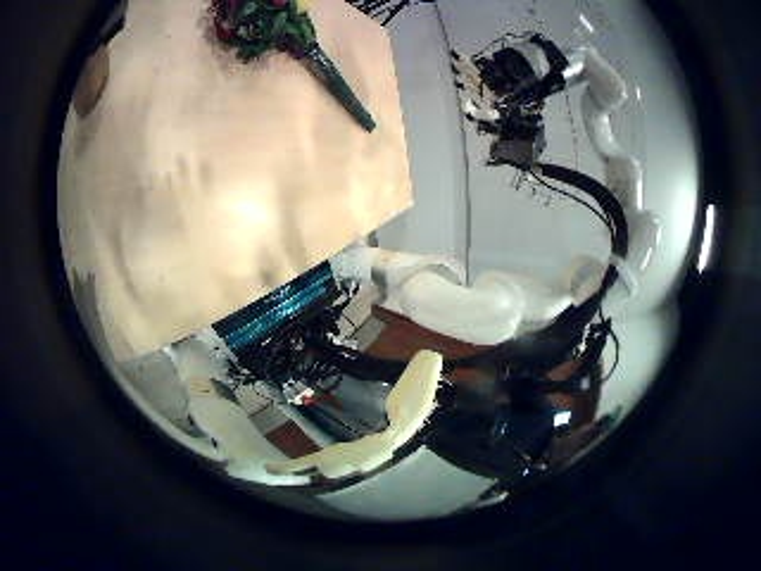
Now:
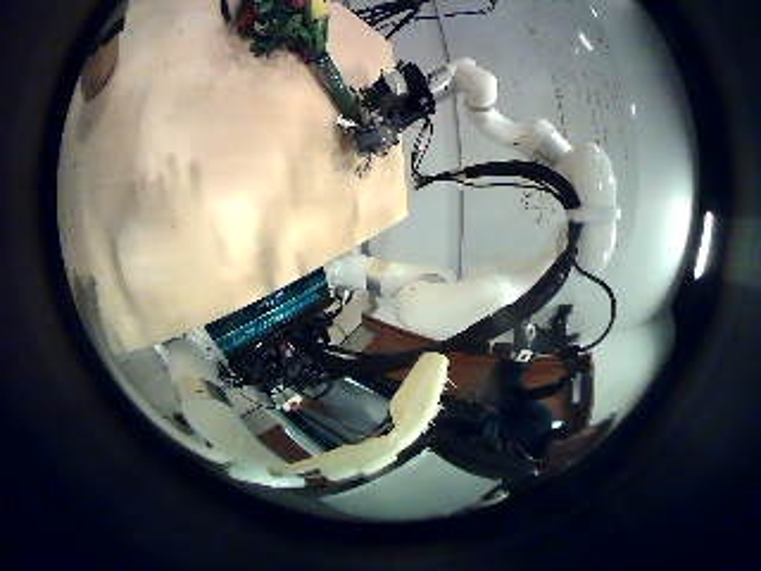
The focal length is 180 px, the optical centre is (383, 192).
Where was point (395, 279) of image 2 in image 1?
[401, 270]
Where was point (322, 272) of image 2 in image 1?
[327, 265]
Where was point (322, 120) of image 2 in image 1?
[318, 112]
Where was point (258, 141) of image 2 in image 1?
[254, 140]
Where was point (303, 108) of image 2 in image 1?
[298, 103]
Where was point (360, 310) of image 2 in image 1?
[369, 300]
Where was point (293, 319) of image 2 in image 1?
[300, 314]
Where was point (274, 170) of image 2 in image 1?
[273, 167]
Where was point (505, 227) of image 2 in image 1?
[512, 213]
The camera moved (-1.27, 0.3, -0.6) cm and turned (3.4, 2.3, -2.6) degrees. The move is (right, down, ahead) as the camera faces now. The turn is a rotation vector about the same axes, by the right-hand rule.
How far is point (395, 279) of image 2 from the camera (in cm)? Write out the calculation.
Match in image 1: (401, 270)
Lens distortion: small
Without the rotation = (401, 270) rotated by (-3.4, -2.3, 2.6) degrees = (390, 283)
Parallax in x = 390 - 395 = -5 px, too small to triangulate
Depth by eye ~ 36.3 cm
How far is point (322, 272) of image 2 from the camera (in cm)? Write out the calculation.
Match in image 1: (327, 265)
Lens distortion: small
Without the rotation = (327, 265) rotated by (-3.4, -2.3, 2.6) degrees = (314, 276)
Parallax in x = 314 - 322 = -8 px, too small to triangulate
Depth by eye ~ 42.9 cm
